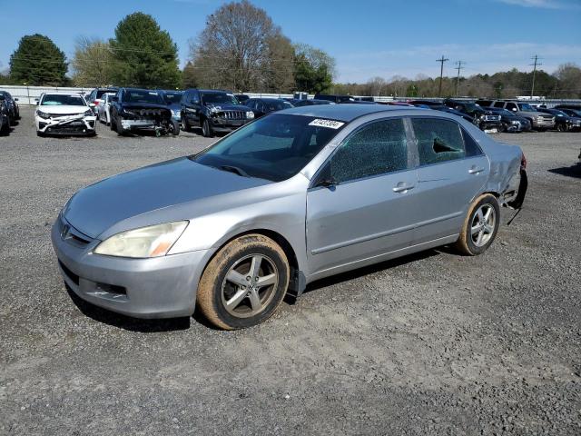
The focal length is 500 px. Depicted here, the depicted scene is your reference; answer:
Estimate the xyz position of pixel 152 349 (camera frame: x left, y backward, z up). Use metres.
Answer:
(0.93, -3.35, -0.88)

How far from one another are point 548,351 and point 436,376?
96 cm

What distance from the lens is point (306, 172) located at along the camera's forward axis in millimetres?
3918

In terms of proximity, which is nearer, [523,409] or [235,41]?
[523,409]

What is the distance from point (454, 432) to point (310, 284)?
2103 millimetres

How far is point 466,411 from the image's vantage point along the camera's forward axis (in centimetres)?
281

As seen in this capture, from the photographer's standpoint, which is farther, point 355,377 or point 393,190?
point 393,190

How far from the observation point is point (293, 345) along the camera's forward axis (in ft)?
11.4

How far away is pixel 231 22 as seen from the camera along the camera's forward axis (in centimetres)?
6919

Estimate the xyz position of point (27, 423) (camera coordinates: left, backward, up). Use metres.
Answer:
(1.35, -2.57, -1.06)

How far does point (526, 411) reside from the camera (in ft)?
9.26

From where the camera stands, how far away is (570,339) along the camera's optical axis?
12.1ft

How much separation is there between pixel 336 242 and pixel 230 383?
148cm

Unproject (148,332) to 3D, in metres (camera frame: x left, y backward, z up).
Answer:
(1.01, -3.57, -0.82)

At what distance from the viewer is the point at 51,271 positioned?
4.62 metres

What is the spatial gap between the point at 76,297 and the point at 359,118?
2.81 meters

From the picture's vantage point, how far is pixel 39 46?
262ft

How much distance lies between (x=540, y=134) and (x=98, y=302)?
93.2 feet

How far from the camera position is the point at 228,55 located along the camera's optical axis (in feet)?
230

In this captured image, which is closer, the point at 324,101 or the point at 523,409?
the point at 523,409

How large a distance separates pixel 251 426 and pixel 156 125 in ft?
54.9

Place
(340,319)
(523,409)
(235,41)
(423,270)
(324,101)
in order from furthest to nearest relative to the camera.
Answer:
(235,41), (324,101), (423,270), (340,319), (523,409)

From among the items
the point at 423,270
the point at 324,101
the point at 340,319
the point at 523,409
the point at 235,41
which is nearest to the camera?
the point at 523,409
